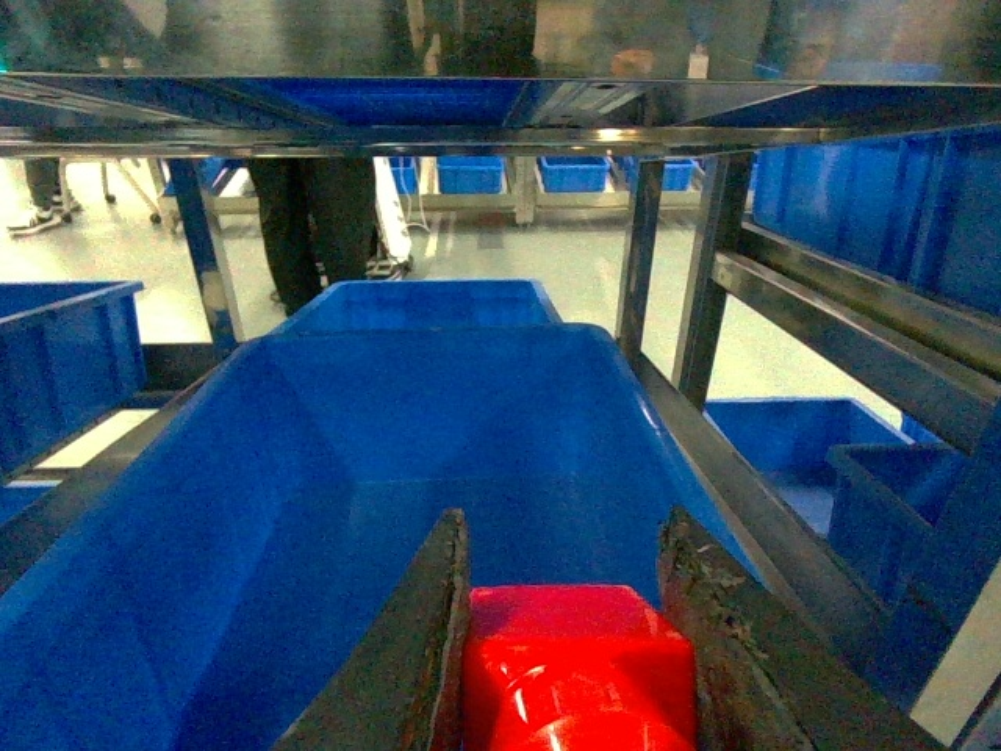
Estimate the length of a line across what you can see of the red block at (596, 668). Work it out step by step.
Physical span ~ 2.9 cm
Endpoints: (463, 668), (695, 668)
Span in pixels = 695 - 463 = 232 px
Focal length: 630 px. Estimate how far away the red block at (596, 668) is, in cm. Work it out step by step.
Depth = focal length * physical span / span in pixels = 630 * 2.9 / 232 = 7.9 cm
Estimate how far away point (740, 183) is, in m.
0.881
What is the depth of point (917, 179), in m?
0.630
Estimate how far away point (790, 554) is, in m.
0.541
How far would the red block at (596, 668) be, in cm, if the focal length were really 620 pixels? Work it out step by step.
Depth = focal length * physical span / span in pixels = 620 * 2.9 / 232 = 7.8 cm
